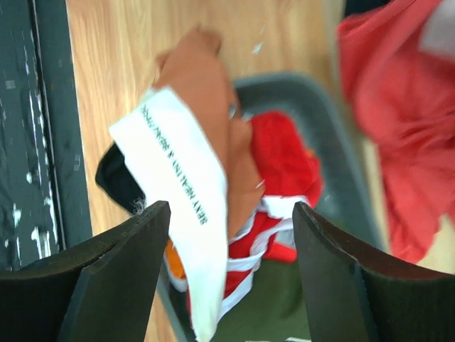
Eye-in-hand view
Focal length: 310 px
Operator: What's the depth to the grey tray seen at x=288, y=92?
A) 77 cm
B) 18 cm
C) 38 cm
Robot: C) 38 cm
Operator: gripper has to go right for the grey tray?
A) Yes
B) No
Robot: A) Yes
